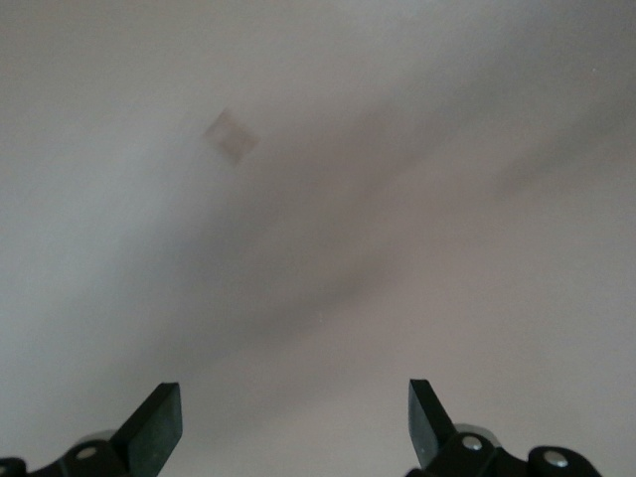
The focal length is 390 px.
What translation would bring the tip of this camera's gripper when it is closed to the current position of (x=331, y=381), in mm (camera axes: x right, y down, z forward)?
(19, 60, 175)

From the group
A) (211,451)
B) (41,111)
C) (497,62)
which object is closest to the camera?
(497,62)

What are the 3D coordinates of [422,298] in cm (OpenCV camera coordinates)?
(7.9, 4.3, 30.0)

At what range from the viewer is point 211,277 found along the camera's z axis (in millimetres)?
298

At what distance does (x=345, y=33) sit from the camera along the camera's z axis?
224 mm

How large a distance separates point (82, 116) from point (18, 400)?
11.48 inches

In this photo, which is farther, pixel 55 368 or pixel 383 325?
pixel 55 368

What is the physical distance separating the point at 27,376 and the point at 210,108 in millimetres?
306

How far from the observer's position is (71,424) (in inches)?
14.81

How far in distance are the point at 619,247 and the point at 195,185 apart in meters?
0.31

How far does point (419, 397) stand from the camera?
13.2 centimetres

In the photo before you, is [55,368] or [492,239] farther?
[55,368]

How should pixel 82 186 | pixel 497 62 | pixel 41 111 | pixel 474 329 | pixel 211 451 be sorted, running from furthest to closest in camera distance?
pixel 211 451 > pixel 474 329 > pixel 82 186 > pixel 41 111 > pixel 497 62

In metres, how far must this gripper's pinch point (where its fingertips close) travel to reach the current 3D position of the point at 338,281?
0.14

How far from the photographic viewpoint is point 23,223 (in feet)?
0.93

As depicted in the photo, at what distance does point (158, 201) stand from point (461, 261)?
224 millimetres

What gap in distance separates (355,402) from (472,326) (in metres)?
0.13

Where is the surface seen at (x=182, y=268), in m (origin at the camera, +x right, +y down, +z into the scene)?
(-0.106, 0.020, 0.295)

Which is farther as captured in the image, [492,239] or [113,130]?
[492,239]

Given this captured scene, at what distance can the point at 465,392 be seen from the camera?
34.1cm

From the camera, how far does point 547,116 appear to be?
9.46 inches

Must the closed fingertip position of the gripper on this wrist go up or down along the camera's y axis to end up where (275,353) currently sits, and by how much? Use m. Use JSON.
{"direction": "down", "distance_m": 0.032}

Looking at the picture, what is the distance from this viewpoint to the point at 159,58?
233 millimetres

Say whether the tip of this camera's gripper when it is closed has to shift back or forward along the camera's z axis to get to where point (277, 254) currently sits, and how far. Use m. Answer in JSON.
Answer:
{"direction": "forward", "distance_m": 0.123}

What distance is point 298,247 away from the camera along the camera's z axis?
0.932 ft

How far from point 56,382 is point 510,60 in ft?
1.47

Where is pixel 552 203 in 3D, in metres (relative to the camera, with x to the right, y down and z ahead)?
(0.160, -0.028, 0.265)
